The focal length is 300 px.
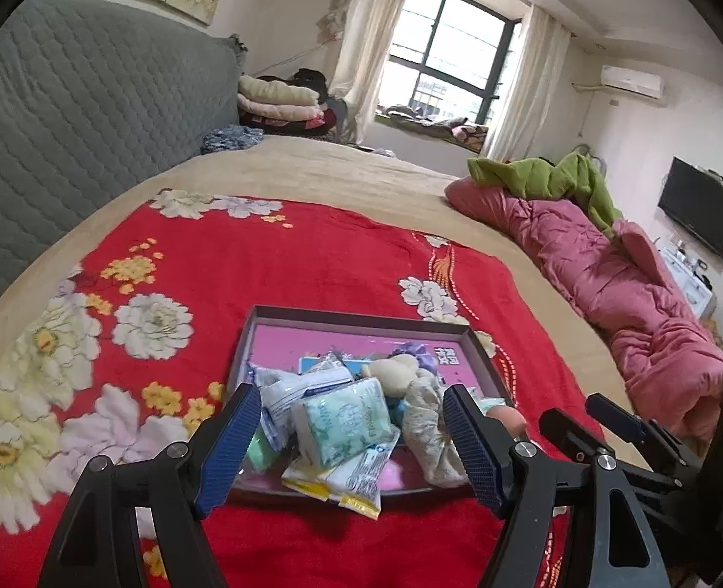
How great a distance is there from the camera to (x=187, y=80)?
76.7cm

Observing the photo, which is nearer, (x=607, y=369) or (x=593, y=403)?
(x=593, y=403)

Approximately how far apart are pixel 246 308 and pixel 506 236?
3.103 ft

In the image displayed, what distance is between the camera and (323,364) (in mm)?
259

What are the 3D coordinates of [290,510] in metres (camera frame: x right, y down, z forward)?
(-0.056, 0.172, 0.191)

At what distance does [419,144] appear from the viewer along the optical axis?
264.3cm

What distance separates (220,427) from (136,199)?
73.0 centimetres

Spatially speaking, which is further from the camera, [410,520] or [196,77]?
[196,77]

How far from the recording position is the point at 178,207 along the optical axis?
0.514m

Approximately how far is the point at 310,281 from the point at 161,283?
0.735 ft

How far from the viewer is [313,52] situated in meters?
1.988

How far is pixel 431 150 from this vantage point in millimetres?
2679

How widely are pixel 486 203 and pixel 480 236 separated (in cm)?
20.0

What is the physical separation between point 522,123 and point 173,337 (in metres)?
3.355

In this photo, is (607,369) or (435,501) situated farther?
(607,369)

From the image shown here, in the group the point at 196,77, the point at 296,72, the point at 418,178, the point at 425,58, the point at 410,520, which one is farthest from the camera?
the point at 425,58

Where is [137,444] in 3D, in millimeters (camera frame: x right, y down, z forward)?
(-204, 134, 193)

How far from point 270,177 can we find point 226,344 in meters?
0.668

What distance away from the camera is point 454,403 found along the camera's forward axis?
0.104 meters

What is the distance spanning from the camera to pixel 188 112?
853 millimetres

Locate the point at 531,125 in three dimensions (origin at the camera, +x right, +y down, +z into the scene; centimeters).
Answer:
(178.8, -178.4, 244.6)

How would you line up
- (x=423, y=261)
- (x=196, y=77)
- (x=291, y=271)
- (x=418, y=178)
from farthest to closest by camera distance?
(x=418, y=178) > (x=196, y=77) > (x=423, y=261) > (x=291, y=271)

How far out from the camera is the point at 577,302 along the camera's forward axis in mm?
709
